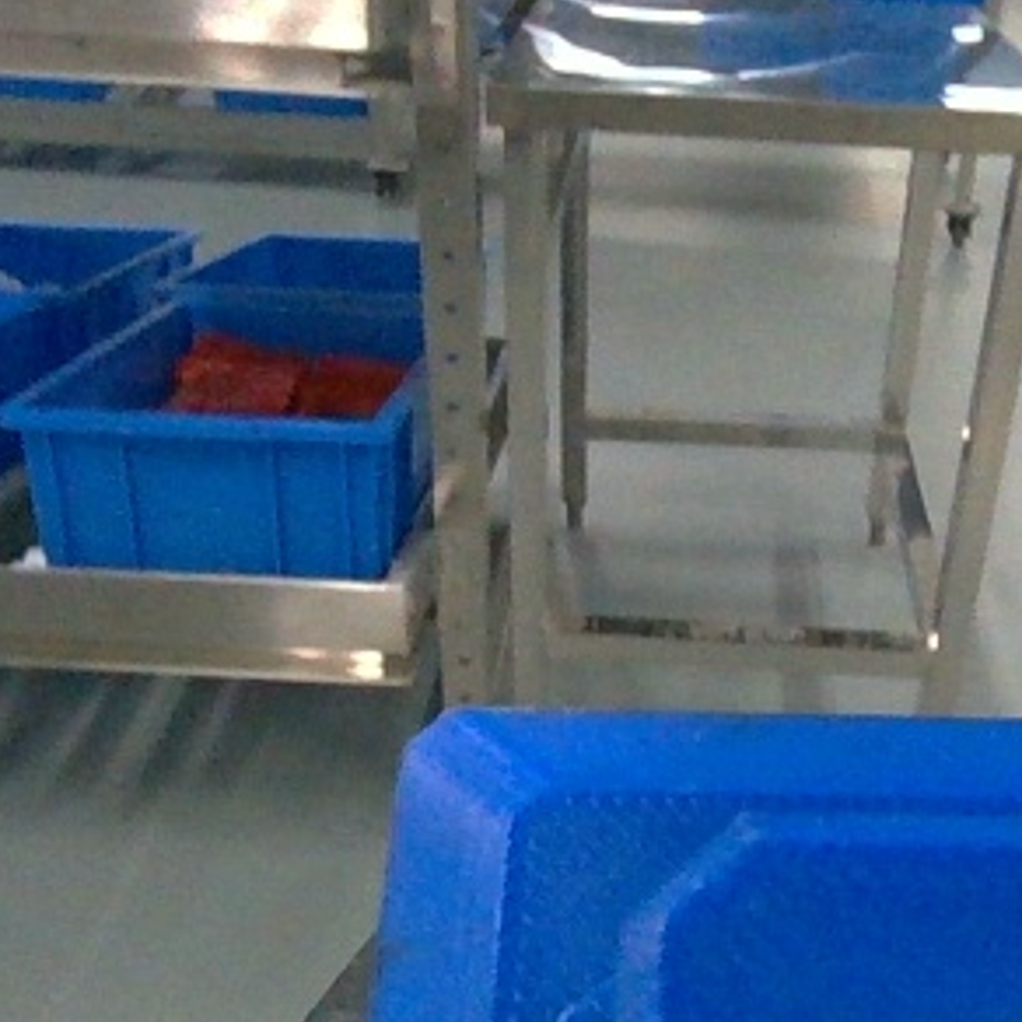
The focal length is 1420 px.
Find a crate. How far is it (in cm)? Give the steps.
Location: (145, 484)
Opposite edges: (22, 439), (428, 439)
Span in the image = 428 − 22 = 406 px
Physical span ≈ 37.0 cm
Distance from the camera = focal length × physical span ÷ span in the image = 1420 × 37.0 ÷ 406 = 129.4 cm
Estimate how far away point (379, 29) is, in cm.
107.5
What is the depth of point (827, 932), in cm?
6.5
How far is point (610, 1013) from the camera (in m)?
0.064
